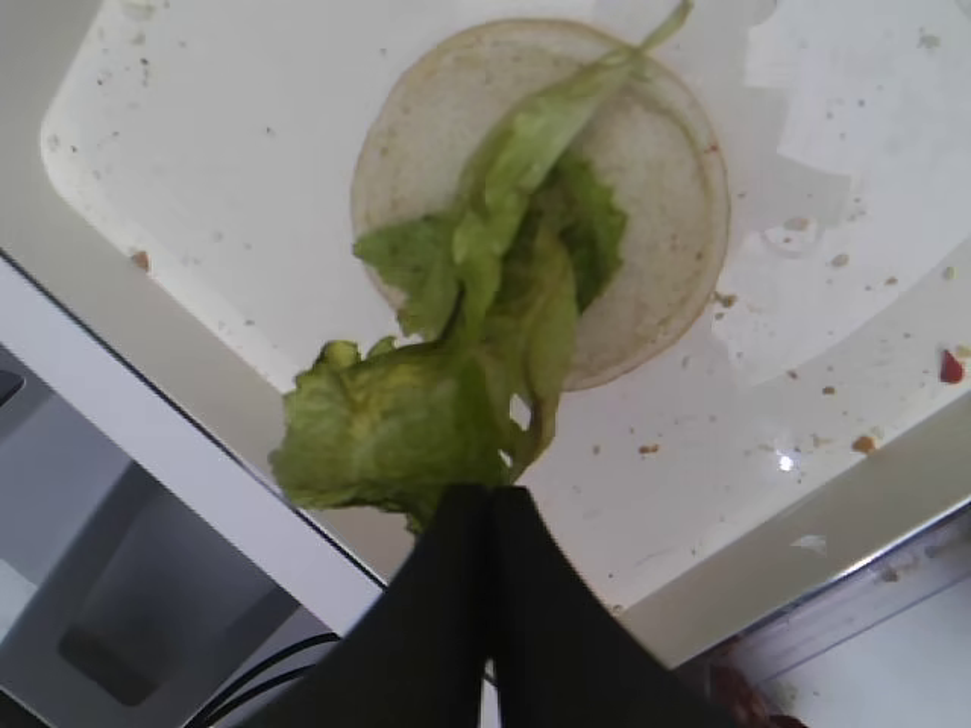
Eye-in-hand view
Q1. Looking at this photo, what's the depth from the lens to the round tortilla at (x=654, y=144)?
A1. 0.175 m

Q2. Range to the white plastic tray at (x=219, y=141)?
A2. 0.210 m

